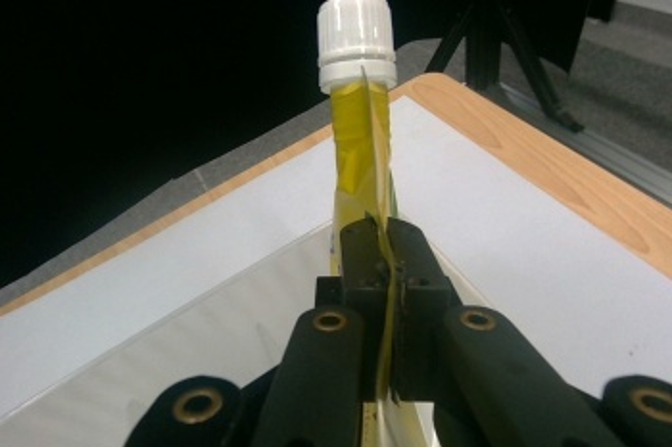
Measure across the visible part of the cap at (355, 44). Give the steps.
Physical size ≈ 1.7 cm
Opposite edges: (319, 47), (392, 41)
Size in pixels = √((392 - 319)² + (47 - 41)²) = 73 px
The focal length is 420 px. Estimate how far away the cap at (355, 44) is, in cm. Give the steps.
Distance = focal length · physical size / size in pixels = 420 · 1.7 / 73 = 9.8 cm
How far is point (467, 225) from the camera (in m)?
0.31
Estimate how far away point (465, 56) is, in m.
1.46
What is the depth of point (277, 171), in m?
0.40
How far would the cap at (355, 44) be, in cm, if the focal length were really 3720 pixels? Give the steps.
Distance = focal length · physical size / size in pixels = 3720 · 1.7 / 73 = 86.6 cm
